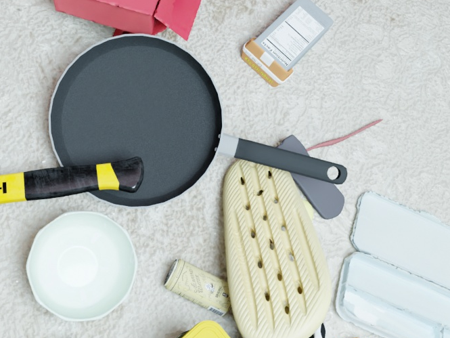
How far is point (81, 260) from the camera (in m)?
0.654
